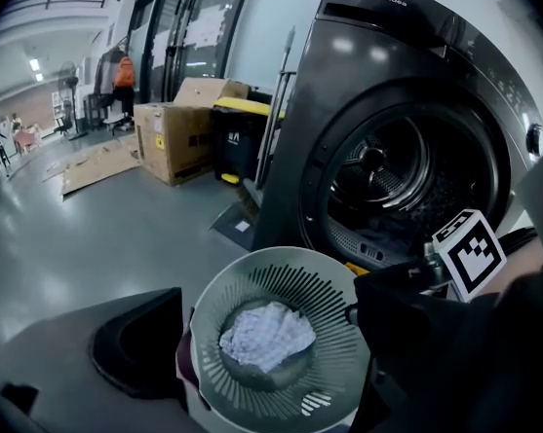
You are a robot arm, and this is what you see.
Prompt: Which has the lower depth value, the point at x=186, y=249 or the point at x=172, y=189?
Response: The point at x=186, y=249

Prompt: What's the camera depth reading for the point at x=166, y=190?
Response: 0.792 m

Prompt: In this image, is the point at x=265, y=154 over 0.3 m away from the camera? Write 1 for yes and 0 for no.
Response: 1

